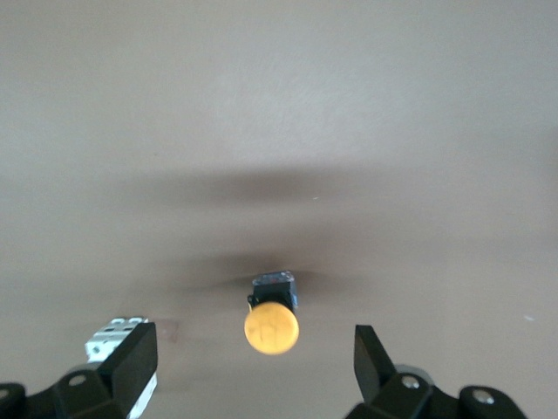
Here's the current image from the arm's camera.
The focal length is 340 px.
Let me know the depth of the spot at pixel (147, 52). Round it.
29 cm
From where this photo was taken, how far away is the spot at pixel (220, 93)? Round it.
29 cm
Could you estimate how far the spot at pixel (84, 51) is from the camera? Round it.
29 cm
